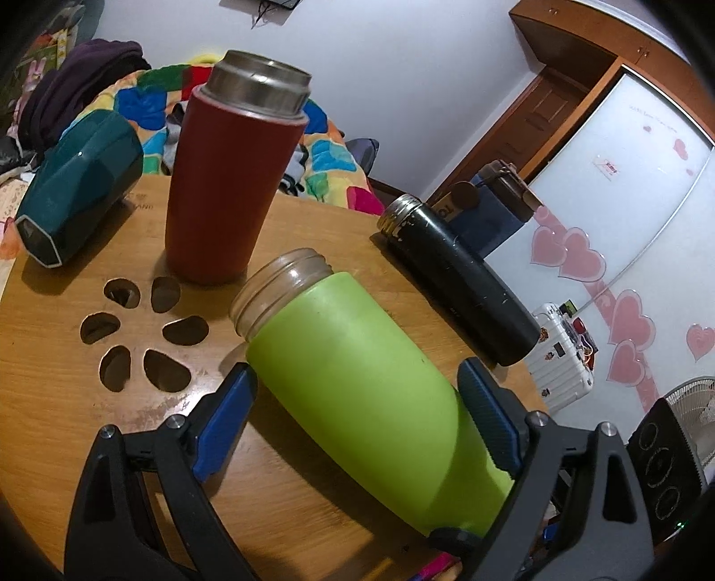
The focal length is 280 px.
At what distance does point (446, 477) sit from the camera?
8.7cm

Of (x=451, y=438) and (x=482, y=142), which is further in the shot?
(x=482, y=142)

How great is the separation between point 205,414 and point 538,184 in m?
1.647

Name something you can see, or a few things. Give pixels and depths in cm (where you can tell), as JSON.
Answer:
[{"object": "round wooden table", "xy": [58, 411]}, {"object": "red flask", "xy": [228, 178], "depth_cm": 10.4}, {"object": "lime green cup", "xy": [366, 393], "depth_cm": 9.5}, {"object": "black flask", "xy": [460, 277], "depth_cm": 25.6}, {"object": "dark teal cup", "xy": [76, 196]}]

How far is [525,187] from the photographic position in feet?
0.790

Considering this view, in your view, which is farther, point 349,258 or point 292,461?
point 349,258

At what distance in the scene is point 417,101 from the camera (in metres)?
1.703

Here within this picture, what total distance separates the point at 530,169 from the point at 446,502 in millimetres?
1596

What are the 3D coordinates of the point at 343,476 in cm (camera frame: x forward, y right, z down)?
(12.1, -0.8, 9.9)

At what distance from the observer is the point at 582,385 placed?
24.95 inches

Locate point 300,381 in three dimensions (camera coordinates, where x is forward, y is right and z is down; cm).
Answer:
(9.8, -2.1, 3.5)

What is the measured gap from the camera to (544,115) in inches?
62.38

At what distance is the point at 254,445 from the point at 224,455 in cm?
3.8

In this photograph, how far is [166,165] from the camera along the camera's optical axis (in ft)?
1.230

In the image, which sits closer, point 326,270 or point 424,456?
point 424,456

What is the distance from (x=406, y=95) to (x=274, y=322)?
2140 millimetres

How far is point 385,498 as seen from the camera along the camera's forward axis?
96 millimetres

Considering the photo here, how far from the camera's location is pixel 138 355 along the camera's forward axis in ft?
0.338
